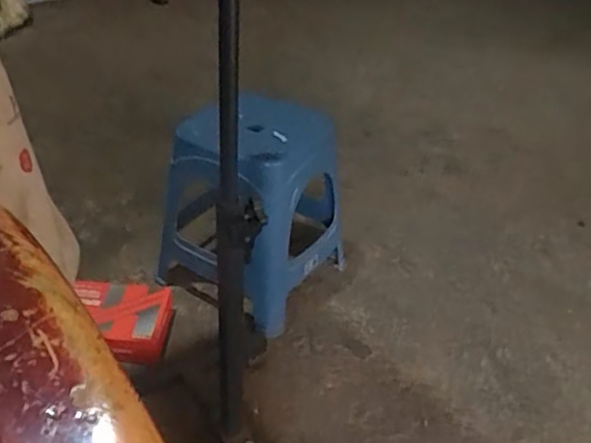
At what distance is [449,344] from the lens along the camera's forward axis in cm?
117.6

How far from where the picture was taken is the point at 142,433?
280mm

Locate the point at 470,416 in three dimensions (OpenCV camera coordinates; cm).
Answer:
(28.5, 32.2, 104.1)

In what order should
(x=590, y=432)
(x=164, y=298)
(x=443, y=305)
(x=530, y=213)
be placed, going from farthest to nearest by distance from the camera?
1. (x=530, y=213)
2. (x=443, y=305)
3. (x=164, y=298)
4. (x=590, y=432)

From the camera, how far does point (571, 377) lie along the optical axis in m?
1.125

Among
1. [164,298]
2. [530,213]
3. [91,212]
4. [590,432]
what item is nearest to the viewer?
[590,432]

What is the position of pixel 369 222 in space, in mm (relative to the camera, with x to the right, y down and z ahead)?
(172, 6, 1515)

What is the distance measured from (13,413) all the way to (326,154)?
86.0 centimetres

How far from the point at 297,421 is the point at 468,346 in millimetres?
382

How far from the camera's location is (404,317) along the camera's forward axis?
4.011ft

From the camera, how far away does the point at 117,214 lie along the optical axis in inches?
56.38

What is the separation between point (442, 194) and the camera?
163.1 cm

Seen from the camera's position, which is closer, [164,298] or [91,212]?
[164,298]

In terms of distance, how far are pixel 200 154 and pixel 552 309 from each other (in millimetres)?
743

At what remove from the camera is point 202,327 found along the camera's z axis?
1.136 metres

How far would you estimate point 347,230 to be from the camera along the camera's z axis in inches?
59.54

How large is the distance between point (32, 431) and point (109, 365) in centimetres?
5.2

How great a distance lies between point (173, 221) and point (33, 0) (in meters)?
1.683

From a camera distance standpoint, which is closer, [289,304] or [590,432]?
[590,432]

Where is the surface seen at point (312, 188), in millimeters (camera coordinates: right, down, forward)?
(30, -61, 1196)

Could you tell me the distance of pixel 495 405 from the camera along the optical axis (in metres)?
1.066

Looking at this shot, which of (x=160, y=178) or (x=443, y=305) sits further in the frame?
(x=160, y=178)

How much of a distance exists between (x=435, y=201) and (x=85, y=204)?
0.861 m
